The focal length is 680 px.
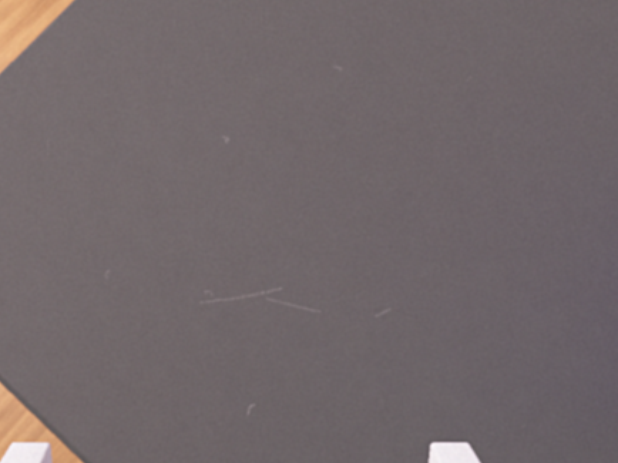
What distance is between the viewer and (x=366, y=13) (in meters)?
0.196

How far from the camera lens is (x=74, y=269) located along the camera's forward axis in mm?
175

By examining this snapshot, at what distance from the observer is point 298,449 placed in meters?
0.171

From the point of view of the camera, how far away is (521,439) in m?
0.175

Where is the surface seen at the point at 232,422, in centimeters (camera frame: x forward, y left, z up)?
(17.1, 1.9, -4.8)

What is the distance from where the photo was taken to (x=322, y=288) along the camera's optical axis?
179 millimetres

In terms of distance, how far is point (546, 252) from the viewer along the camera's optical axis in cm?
18.5

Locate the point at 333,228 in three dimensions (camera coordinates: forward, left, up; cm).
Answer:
(18.2, -0.6, 0.1)

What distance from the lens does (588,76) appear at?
0.644 ft

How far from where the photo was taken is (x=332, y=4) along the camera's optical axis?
19.6cm

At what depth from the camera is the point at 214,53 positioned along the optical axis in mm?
190
